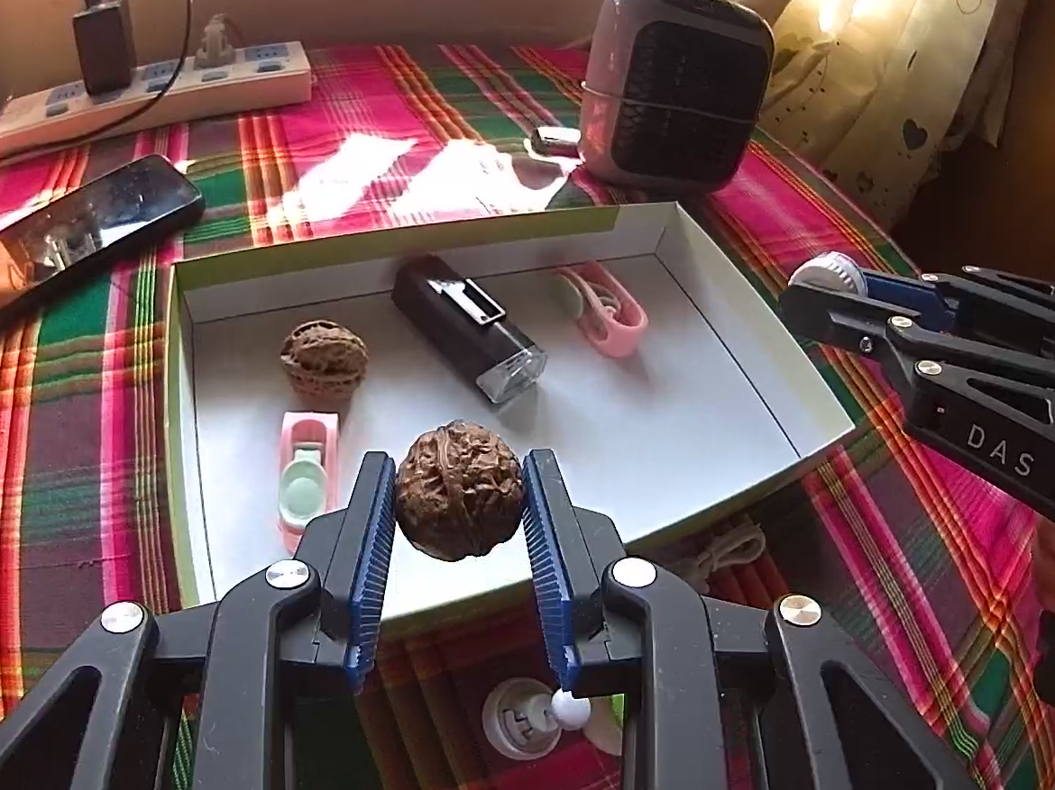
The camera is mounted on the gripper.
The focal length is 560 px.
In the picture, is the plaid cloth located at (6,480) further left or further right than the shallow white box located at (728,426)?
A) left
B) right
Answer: A
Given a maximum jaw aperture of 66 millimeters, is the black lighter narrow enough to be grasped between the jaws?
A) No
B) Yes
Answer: B
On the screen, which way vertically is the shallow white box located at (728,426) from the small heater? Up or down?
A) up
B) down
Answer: B
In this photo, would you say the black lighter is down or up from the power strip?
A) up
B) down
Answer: B
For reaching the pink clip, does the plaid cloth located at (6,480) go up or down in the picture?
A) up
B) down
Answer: A
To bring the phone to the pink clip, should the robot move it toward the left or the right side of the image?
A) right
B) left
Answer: A
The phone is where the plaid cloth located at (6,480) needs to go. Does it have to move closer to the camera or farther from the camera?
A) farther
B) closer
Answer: A
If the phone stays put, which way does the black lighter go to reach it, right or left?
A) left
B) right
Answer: A
